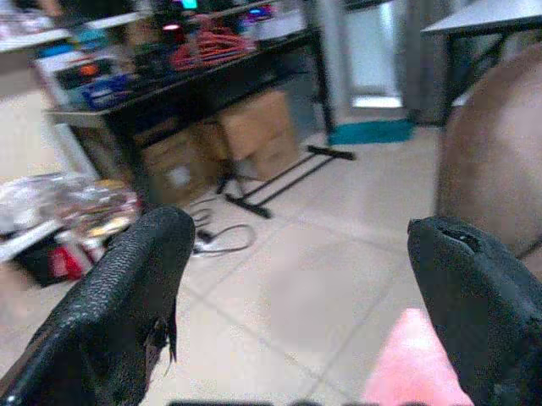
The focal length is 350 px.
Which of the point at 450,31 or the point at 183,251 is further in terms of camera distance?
the point at 450,31

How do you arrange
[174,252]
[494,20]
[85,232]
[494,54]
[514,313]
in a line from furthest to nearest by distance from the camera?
1. [85,232]
2. [494,54]
3. [494,20]
4. [174,252]
5. [514,313]

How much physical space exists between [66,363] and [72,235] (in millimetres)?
1584

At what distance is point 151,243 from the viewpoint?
0.07m

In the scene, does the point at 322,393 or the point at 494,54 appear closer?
the point at 322,393

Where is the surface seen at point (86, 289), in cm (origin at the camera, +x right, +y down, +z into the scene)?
(-3.4, 1.5, 6.1)

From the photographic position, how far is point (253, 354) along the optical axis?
1030 mm

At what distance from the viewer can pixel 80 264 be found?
151.5 centimetres

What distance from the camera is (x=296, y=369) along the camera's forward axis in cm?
96.7

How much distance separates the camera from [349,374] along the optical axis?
92.3 cm

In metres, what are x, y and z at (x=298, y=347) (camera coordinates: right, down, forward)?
(0.064, 0.424, 1.019)

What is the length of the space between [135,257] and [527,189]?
749 mm

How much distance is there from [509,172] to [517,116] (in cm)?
10.7

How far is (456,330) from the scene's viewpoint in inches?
3.00

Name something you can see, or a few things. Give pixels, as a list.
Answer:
- pink pillow (419,359)

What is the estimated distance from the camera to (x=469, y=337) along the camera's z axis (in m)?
0.07

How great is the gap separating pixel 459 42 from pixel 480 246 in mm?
1132

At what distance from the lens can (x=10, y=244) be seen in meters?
1.43
